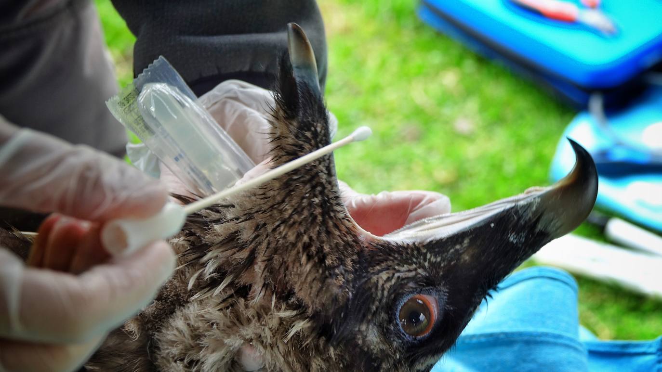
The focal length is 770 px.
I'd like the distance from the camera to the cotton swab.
approx. 31.1 centimeters
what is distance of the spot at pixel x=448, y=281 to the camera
approx. 37.8 centimeters
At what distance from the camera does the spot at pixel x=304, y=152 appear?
approx. 36.5 centimeters
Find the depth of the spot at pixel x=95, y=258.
approx. 30.6 centimeters
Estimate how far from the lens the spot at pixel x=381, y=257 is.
approx. 37.3 centimeters
